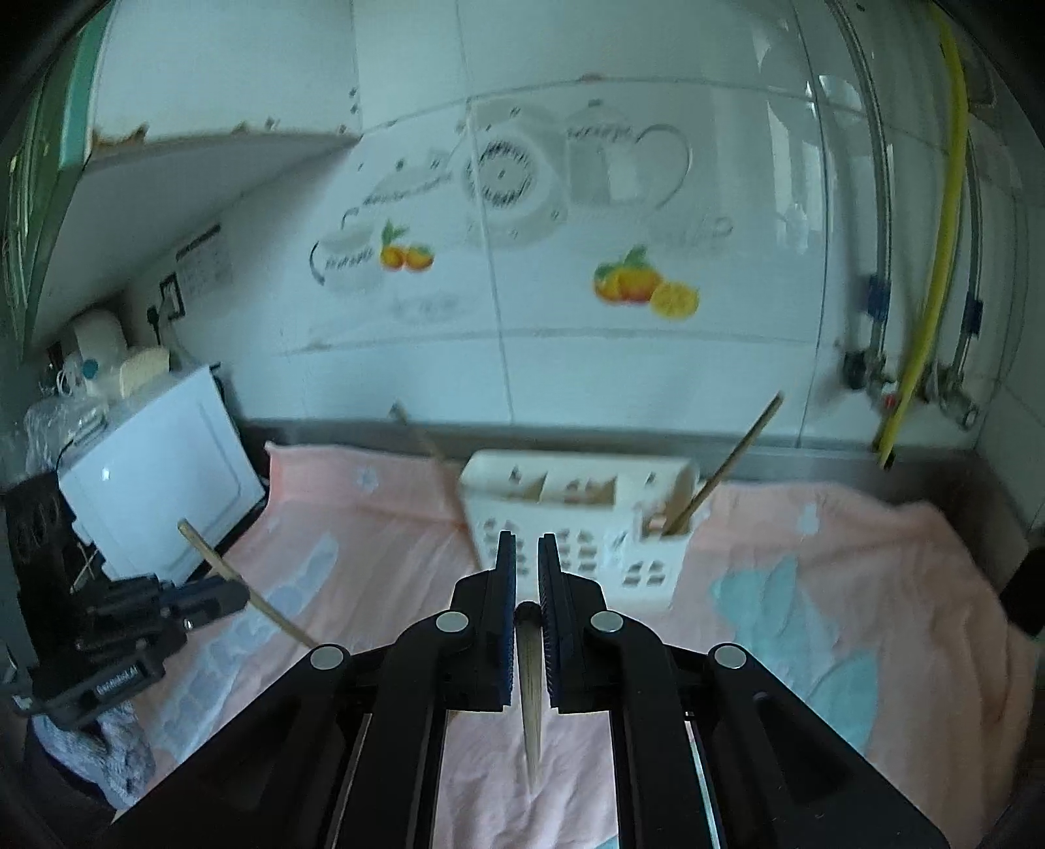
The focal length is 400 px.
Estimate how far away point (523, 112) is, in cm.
27.4
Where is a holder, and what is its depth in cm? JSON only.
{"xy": [575, 516], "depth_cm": 30.0}
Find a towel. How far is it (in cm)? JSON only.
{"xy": [817, 588], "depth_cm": 32.6}
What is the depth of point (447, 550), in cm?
45.9
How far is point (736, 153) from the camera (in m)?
0.245
